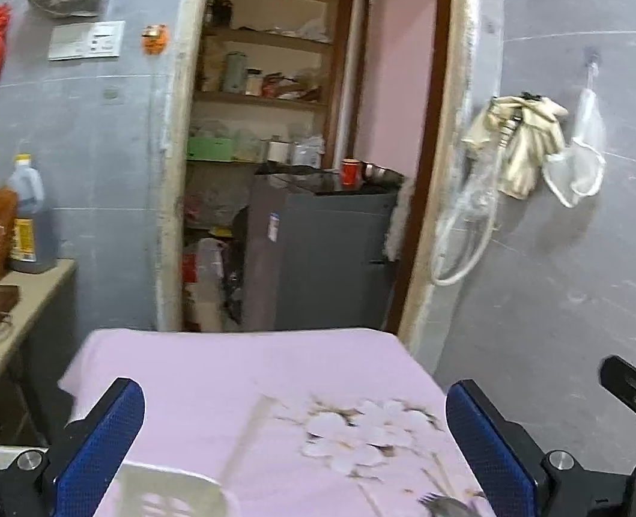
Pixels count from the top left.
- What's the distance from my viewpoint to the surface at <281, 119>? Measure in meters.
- 2.090 m.
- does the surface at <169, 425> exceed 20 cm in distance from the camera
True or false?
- True.
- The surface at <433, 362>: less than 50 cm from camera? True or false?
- False.
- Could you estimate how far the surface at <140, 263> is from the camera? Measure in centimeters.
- 78.4 cm.
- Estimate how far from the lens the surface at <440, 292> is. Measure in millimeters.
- 1061 mm.
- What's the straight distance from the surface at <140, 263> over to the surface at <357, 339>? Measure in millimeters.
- 527 mm.
